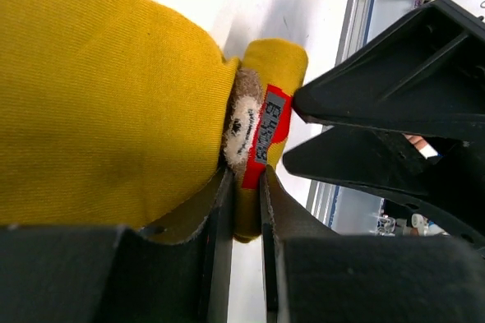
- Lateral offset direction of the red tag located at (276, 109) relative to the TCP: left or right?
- right
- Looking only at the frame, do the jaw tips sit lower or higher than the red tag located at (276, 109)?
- lower
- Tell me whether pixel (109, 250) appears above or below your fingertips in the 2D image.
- below
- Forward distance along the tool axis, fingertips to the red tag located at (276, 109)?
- approximately 1.3 centimetres
